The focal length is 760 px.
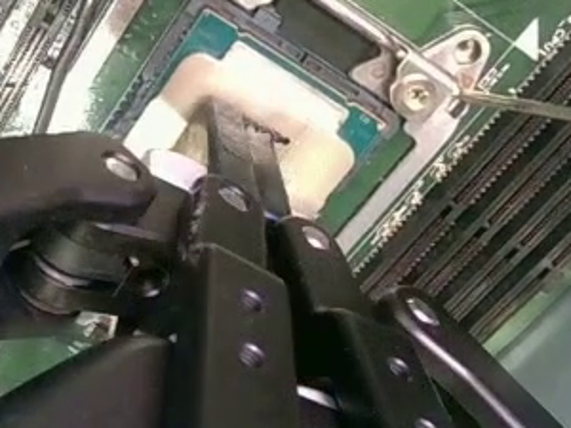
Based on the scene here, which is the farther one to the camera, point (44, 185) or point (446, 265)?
point (446, 265)

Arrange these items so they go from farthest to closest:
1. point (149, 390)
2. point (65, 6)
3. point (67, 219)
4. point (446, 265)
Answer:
point (446, 265) > point (65, 6) > point (67, 219) > point (149, 390)

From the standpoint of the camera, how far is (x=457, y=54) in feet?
0.529

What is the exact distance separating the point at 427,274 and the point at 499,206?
0.076ft

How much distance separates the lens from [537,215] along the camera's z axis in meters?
0.182

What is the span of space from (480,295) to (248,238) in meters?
0.097

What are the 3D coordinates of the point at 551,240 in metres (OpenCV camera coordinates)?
(0.061, 0.006, 0.186)

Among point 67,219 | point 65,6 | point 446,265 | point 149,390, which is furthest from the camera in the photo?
point 446,265

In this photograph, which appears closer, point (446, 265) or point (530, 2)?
point (530, 2)

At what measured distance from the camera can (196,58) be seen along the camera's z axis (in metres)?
0.147

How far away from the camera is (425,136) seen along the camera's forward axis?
16.8 centimetres

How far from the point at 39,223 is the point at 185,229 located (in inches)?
0.85

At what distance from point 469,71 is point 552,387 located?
3.10 inches

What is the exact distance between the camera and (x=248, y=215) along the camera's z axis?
12.0 centimetres

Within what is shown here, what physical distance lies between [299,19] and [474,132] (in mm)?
47

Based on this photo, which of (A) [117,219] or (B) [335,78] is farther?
(B) [335,78]

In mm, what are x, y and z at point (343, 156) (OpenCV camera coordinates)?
(12, -12, 161)

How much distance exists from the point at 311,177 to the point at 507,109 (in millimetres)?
45

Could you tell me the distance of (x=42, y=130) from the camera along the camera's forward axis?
156mm

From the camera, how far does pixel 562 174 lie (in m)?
0.179

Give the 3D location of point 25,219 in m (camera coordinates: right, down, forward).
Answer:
(-0.033, 0.001, 0.092)

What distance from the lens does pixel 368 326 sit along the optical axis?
4.08 inches

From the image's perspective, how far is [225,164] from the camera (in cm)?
13.2
